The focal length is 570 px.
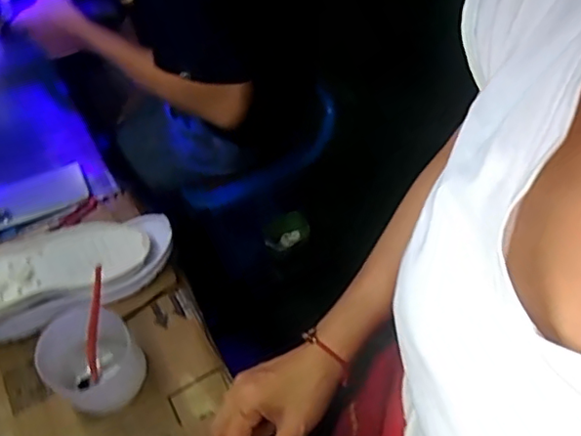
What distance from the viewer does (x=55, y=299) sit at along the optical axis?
694mm

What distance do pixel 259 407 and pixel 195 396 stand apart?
0.246m

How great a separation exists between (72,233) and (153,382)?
0.714 ft

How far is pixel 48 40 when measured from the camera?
2.653 ft

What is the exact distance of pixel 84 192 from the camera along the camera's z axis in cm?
84.6

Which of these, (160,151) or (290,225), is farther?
(290,225)

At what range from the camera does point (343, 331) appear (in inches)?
18.49

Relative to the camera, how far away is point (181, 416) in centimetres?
64.7

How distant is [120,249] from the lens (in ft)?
2.474

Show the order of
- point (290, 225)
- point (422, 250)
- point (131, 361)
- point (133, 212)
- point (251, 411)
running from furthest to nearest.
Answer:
point (290, 225) → point (133, 212) → point (131, 361) → point (251, 411) → point (422, 250)

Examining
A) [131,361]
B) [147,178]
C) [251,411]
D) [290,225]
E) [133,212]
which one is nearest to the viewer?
[251,411]

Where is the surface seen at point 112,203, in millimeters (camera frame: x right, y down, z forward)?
(-255, -21, 833)

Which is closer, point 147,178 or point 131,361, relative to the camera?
point 131,361

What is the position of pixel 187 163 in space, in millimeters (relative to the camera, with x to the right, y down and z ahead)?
(-189, -100, 1065)

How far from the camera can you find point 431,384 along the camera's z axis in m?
0.270

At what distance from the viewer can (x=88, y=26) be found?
72.8 centimetres

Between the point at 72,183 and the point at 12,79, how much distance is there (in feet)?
0.949

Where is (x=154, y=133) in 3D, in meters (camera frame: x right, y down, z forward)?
(-0.249, -0.155, 1.059)

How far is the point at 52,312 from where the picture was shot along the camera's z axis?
2.297 feet

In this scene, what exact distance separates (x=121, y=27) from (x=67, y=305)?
468mm

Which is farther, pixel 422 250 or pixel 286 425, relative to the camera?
pixel 286 425

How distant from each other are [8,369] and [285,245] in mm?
708

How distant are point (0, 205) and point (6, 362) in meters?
0.237
